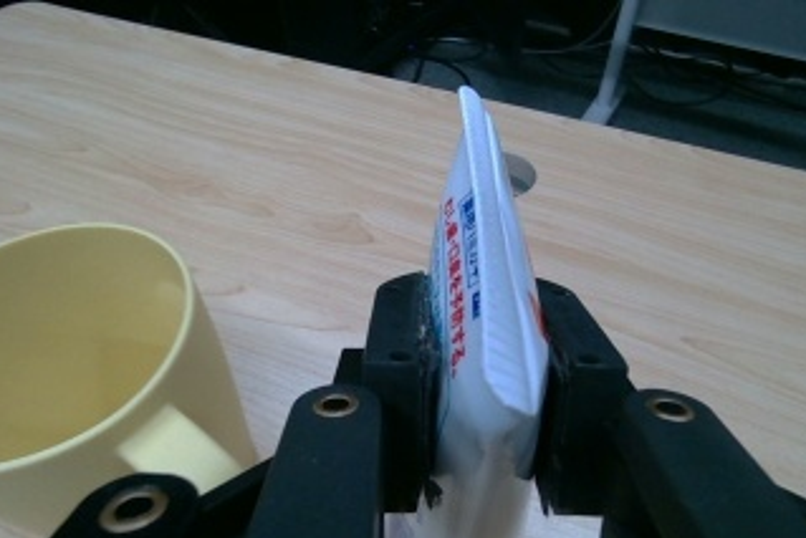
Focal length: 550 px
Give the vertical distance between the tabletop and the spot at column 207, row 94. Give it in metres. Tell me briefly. Its height is 0.000 m.
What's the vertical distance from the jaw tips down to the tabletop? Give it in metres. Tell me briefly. The tips are 0.128 m up.
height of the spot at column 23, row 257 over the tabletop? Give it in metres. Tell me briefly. Its height is 0.096 m.
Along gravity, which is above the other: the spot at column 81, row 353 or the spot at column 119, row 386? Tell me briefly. It's the spot at column 81, row 353.
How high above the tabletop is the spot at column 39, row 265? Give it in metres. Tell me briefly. It's 0.091 m up.
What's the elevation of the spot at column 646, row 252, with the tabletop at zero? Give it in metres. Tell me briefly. Its height is 0.000 m.
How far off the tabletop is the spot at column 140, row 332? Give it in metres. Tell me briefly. Its height is 0.053 m.
